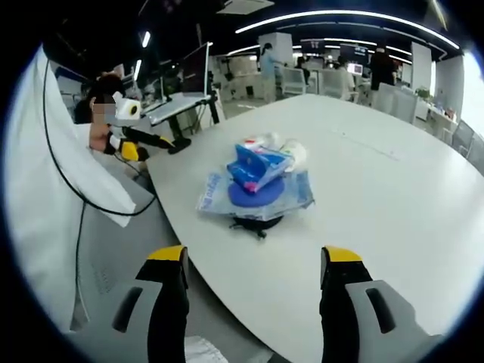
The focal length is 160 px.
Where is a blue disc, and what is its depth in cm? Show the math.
Position in the image: (269, 192)
Endpoints: (229, 196), (283, 190)
Apparent size = √((283 − 229)² + (196 − 190)²) = 54 px
Physical size ≈ 10.3 cm
Depth = focal length × physical size ÷ apparent size = 160 × 10.3 ÷ 54 = 30.5 cm
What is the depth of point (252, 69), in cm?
432.9
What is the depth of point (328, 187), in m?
0.321
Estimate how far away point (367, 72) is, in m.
2.009
